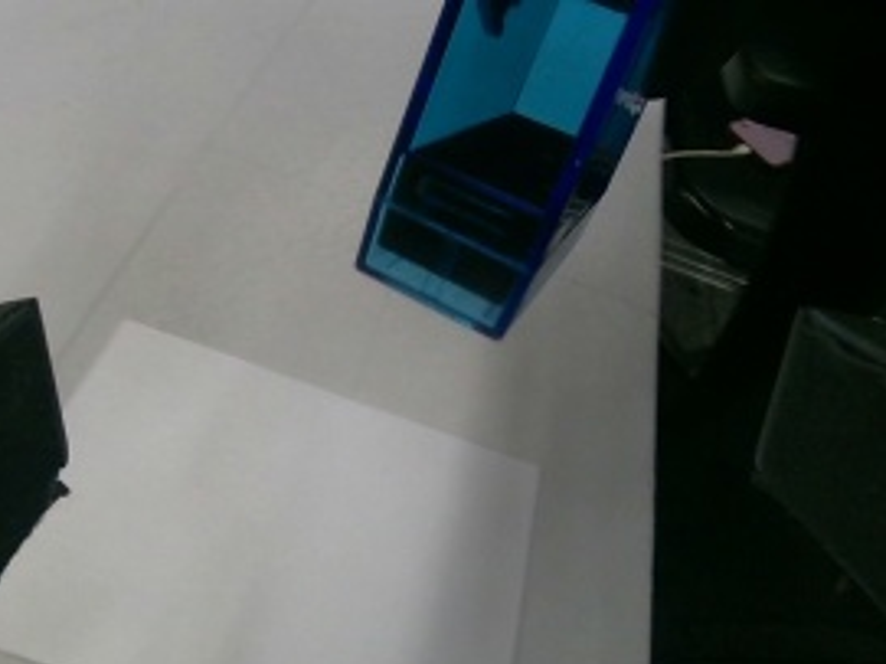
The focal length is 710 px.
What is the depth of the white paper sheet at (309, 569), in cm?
20.4
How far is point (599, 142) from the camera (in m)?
0.08
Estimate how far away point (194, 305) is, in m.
0.25
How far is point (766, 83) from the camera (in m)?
0.30
